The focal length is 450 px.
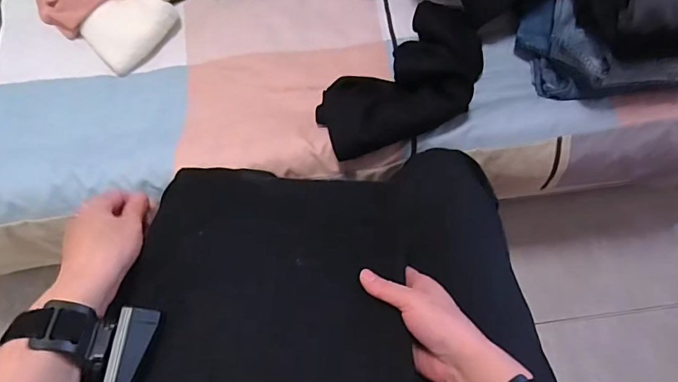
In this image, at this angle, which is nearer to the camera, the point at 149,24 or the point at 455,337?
the point at 455,337

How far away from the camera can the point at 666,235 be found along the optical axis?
0.977 m

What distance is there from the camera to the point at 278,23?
736 mm

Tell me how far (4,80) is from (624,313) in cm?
121.9

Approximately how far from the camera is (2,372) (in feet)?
0.996

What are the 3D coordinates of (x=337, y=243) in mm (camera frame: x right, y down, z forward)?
(-1, 50, 430)

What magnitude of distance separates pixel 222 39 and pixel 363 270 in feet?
1.587

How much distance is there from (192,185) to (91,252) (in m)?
0.103

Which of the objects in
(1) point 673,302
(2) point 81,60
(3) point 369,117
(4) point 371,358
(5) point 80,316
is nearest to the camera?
(5) point 80,316

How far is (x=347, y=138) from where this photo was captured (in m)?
0.589

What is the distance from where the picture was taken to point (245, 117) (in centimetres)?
66.0

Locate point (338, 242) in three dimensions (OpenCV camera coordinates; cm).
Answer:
(0.0, 4.8, 43.0)

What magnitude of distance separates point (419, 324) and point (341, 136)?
0.290m

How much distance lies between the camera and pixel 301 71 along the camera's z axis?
696 millimetres

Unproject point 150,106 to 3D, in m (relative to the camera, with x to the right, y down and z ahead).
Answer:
(-0.279, -0.126, 0.679)

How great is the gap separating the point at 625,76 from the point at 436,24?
266 millimetres

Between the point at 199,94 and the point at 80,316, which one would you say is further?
the point at 199,94

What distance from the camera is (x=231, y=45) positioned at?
2.366 ft

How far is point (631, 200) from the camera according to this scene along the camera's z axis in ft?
3.137

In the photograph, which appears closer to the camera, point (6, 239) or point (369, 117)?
point (369, 117)

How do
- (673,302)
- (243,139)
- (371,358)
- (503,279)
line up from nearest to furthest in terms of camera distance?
1. (371,358)
2. (503,279)
3. (243,139)
4. (673,302)

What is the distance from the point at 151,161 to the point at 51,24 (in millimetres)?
316

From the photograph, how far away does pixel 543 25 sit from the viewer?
684mm
